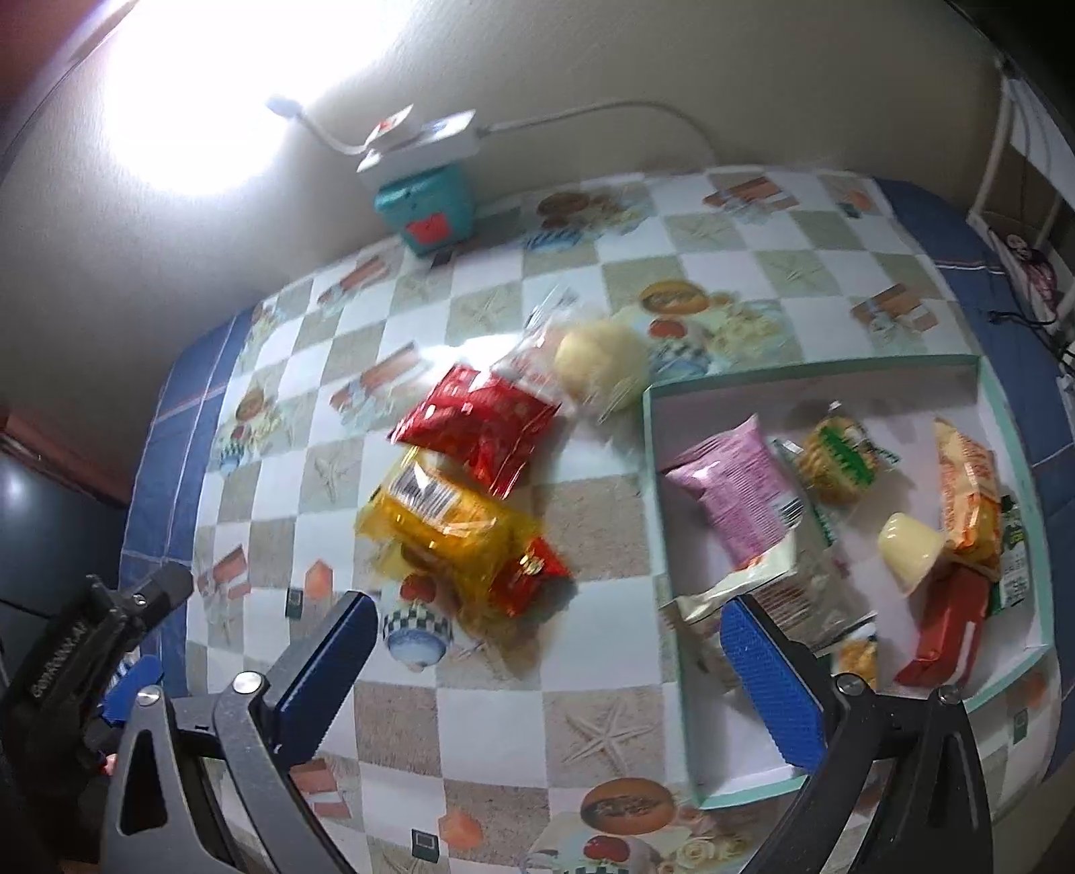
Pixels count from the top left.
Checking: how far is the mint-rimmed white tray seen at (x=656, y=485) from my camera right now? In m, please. approx. 0.206 m
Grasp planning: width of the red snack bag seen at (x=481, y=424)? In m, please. approx. 0.077 m
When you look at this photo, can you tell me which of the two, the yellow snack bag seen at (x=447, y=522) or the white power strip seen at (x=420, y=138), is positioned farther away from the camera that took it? the white power strip
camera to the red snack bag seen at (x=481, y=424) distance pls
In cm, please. approx. 23.8 cm
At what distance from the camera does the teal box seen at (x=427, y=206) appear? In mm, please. approx. 312 mm
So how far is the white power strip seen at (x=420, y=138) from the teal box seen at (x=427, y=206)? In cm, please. approx. 6.9 cm
